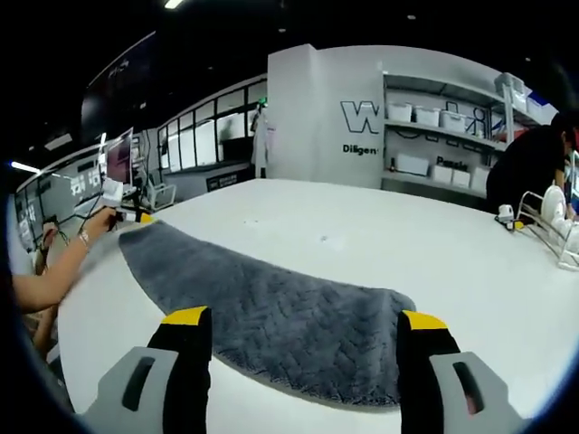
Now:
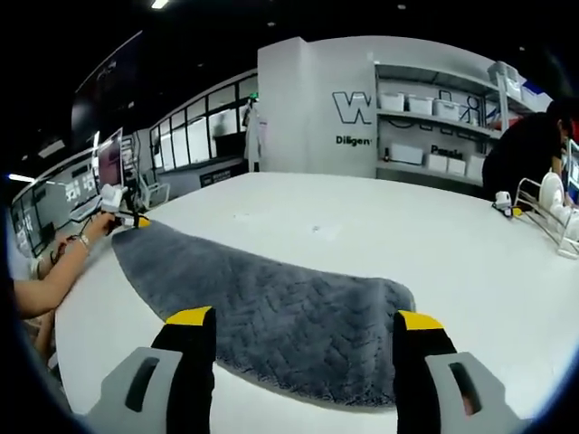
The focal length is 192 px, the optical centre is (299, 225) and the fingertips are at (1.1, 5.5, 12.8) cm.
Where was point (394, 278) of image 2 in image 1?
[397, 289]
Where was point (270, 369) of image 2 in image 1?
[283, 370]
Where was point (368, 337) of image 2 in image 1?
[374, 343]
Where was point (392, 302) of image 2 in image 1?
[396, 311]
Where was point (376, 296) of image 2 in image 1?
[382, 305]
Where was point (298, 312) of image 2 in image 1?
[309, 318]
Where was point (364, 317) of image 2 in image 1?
[370, 324]
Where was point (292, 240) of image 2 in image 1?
[302, 248]
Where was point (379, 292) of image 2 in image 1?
[384, 301]
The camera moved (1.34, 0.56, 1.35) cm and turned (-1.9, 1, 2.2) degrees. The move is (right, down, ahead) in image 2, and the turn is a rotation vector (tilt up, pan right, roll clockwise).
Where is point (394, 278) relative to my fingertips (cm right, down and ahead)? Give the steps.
Match in image 1: (397, 289)
Lens distortion: too large to triangulate
Depth ~ 25.2 cm
Right of the camera ~ 14.0 cm
Down from the camera ~ 7.8 cm
Offset = (right, down, depth) - fingertips = (14.0, 7.8, 25.2) - (1.1, 5.5, 12.8) = (12.9, 2.3, 12.4) cm
Between the fingers? no
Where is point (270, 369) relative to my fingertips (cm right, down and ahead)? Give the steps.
Match in image 1: (283, 370)
Lens distortion: too large to triangulate
Depth ~ 13.9 cm
Right of the camera ~ -2.7 cm
Down from the camera ~ 13.3 cm
Offset = (right, down, depth) - fingertips = (-2.7, 13.3, 13.9) - (1.1, 5.5, 12.8) = (-3.8, 7.8, 1.1) cm
Between the fingers? no
